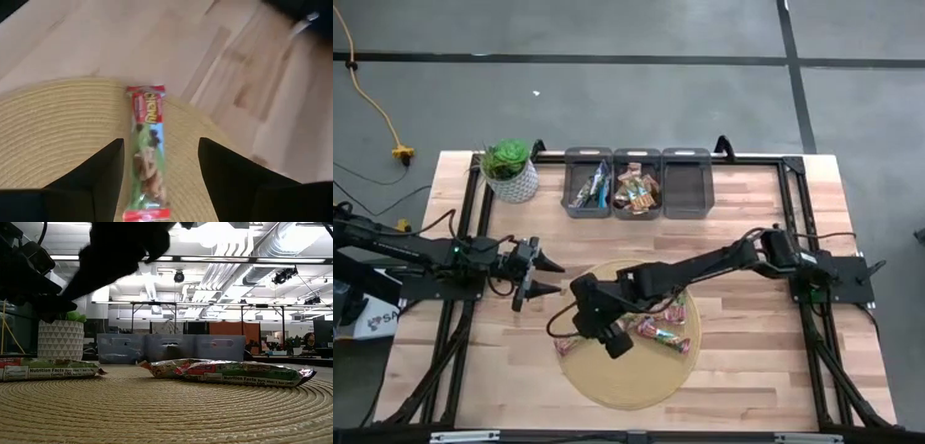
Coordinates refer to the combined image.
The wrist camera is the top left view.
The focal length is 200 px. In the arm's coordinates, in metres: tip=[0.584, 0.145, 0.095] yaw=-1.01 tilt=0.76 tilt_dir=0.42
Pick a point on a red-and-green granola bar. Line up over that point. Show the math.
Red-and-green granola bar: pixel (147, 161)
Going straight down, the gripper lands at: (141, 164)
Gap right in the image ≈ 0.004 m
Gap up in the image ≈ 0.003 m
Image right, in the arm's axes = (cos(yaw), sin(yaw)) = (cos(-1.01), sin(-1.01)) = (0.532, -0.847)
Image up, in the arm's axes = (-sin(yaw), cos(yaw)) = (0.847, 0.532)
Move = gap right * image right + gap up * image up = 0.004 * (0.532, -0.847) + 0.003 * (0.847, 0.532) = (0.005, -0.002) m
Goal = tip + move = (0.584, 0.145) + (0.005, -0.002) = (0.589, 0.143) m
Length of the move = sqrt(0.005^2 + (-0.002)^2) = 0.005 m
Lined up before the move (within 0.02 m)? 0.005 < 0.02, so yes
